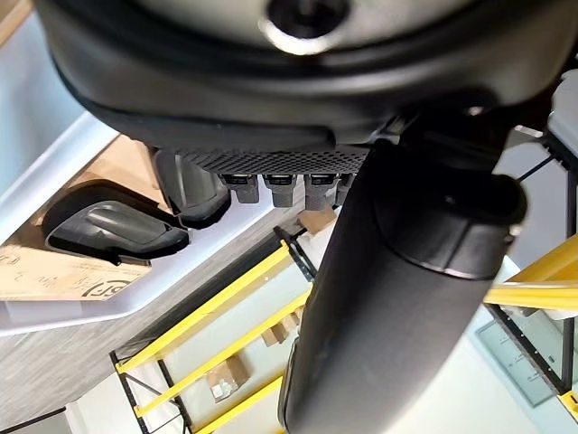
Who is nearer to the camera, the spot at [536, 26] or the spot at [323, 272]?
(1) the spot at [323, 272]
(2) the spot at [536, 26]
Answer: (2) the spot at [536, 26]
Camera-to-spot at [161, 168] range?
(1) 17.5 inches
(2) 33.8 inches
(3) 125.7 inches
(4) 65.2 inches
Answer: (1) 17.5 inches
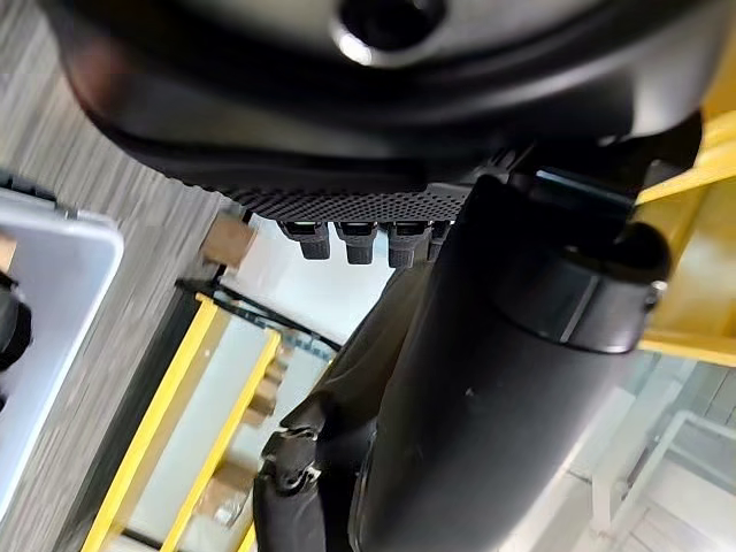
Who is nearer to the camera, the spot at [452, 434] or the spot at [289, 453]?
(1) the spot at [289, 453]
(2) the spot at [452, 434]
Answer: (2) the spot at [452, 434]
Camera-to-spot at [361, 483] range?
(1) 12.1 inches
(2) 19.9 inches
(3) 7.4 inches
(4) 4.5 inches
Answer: (4) 4.5 inches
